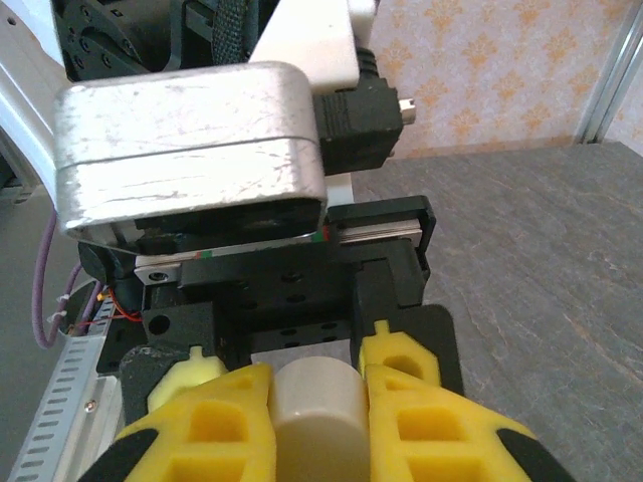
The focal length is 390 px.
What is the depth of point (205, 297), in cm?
12.5
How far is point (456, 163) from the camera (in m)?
0.677
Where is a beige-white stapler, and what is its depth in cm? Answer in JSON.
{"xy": [316, 418], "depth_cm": 7.0}
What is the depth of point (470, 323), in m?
0.426
